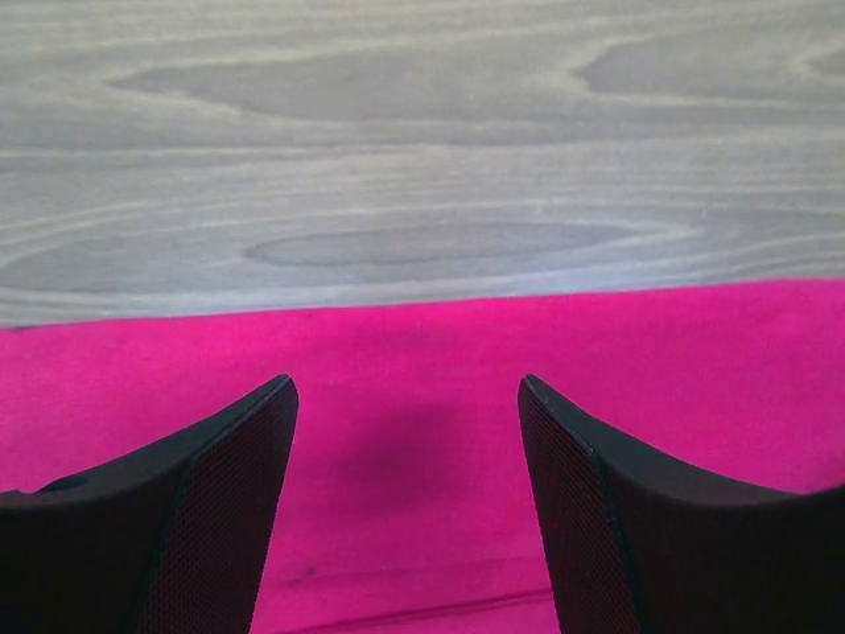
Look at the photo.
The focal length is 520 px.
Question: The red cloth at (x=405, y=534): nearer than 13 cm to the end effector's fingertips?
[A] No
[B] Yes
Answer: B

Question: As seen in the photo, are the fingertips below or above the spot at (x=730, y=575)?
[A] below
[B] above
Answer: B

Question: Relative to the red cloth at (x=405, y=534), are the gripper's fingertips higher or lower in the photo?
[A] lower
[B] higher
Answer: B

